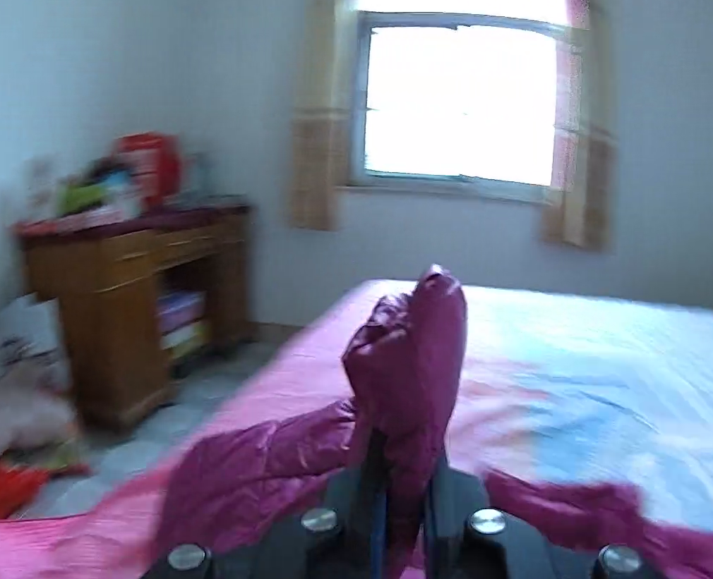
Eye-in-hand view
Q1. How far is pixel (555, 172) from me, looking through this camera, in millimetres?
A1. Around 1761 millimetres

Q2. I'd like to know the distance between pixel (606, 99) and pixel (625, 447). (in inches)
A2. Around 69.9 inches

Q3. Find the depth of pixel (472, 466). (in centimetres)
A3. Around 40.7 centimetres

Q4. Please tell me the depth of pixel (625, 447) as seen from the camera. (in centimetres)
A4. Around 42.7 centimetres

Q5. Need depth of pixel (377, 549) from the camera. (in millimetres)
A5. Around 64 millimetres

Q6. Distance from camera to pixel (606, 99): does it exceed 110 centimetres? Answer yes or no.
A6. Yes

